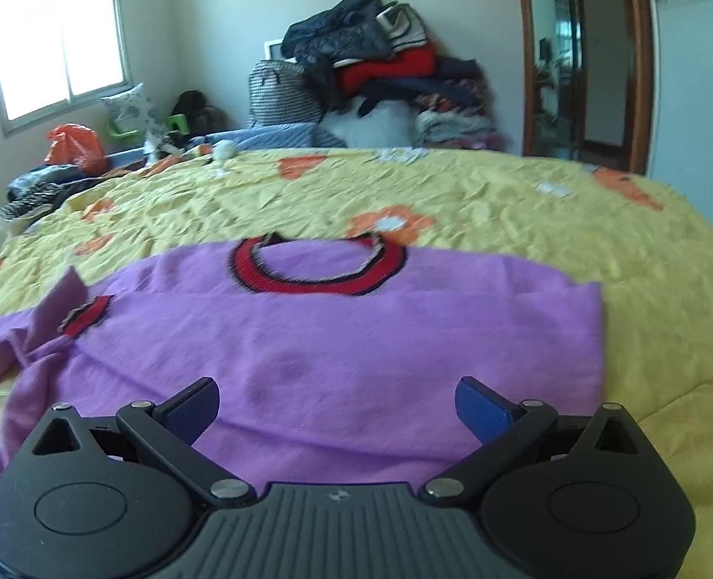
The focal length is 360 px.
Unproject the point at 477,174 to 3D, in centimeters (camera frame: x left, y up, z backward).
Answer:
(-18.7, 17.6, -52.4)

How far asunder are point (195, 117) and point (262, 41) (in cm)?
78.8

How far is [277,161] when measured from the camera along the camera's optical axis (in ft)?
2.27

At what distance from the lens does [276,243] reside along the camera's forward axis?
0.36m

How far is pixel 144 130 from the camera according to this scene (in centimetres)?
202.6

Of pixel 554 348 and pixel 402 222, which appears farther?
pixel 402 222

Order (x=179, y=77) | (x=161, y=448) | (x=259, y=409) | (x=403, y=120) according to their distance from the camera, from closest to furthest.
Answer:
(x=161, y=448), (x=259, y=409), (x=403, y=120), (x=179, y=77)

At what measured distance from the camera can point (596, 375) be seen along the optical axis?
0.18 metres

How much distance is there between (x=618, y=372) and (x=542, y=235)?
0.648 ft

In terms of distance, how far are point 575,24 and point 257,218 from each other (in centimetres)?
415.3

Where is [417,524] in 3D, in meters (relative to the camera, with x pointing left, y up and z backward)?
(-0.010, -0.036, -0.048)

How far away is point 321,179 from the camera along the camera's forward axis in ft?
1.86

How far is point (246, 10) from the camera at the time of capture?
2079mm

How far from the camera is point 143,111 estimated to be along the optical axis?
203.9cm

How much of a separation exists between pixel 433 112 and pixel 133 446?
2.03m

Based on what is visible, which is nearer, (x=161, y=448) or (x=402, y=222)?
(x=161, y=448)

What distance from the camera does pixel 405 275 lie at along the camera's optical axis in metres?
0.30

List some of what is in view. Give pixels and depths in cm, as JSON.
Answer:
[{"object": "yellow bedspread", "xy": [489, 197], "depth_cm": 45.0}]
